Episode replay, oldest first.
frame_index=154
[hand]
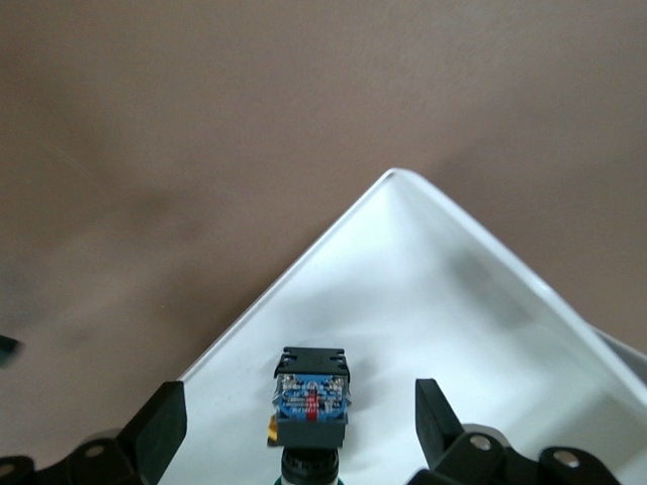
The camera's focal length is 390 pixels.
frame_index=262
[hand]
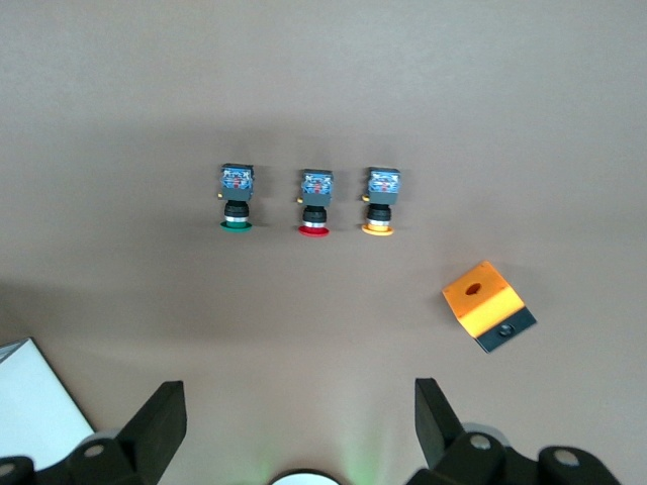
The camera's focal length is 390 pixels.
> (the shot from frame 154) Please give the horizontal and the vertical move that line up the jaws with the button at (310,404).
Adjust 0.4 centimetres to the right and 1.6 centimetres down.
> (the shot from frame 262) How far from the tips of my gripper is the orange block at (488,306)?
Approximately 35.1 centimetres.
